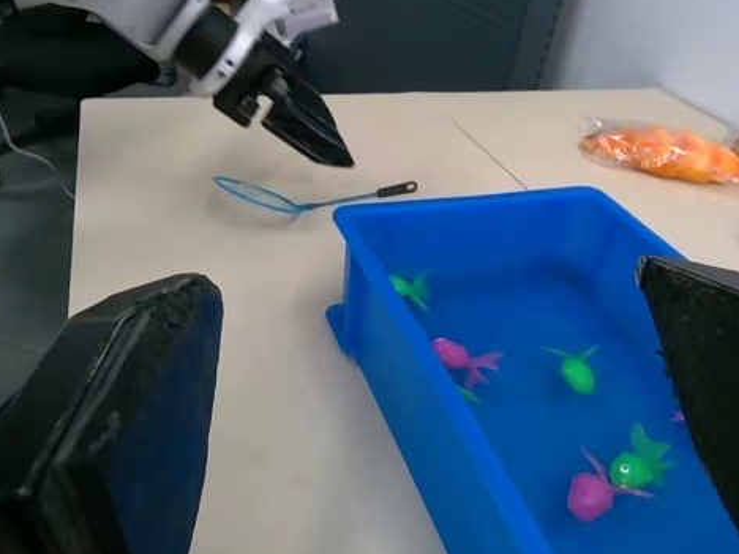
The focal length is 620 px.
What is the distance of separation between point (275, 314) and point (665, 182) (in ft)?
1.494

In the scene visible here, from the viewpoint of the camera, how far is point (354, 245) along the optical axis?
0.324m

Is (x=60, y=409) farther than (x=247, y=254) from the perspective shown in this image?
No

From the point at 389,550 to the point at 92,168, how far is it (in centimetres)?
37.8

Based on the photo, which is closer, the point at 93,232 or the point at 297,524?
the point at 297,524

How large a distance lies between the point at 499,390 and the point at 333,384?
91 millimetres

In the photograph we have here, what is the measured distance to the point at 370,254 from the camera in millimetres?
317

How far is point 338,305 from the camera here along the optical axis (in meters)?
0.384

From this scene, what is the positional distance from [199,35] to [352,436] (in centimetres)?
26.1

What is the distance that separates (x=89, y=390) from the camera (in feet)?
0.205

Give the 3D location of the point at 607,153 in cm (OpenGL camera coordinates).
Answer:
(25.9, 13.4, -65.8)

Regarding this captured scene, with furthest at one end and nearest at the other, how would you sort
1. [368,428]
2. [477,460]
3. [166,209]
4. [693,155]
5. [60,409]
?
[693,155] > [166,209] > [368,428] > [477,460] > [60,409]

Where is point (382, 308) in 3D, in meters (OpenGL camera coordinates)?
(0.007, -0.015, -0.309)

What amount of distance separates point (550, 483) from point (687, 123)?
0.640 m

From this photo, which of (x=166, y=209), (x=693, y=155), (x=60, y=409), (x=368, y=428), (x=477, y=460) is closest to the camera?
(x=60, y=409)

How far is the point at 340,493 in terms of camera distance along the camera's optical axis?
294 mm

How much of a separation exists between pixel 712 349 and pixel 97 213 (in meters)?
0.439

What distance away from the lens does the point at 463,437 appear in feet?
0.773

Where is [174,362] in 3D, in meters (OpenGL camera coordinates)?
(-0.024, -0.010, -0.078)

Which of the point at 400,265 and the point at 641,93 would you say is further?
the point at 641,93

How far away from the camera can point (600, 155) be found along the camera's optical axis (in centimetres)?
66.0

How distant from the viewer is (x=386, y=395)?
0.324 m

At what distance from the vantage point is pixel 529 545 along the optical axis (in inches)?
7.94
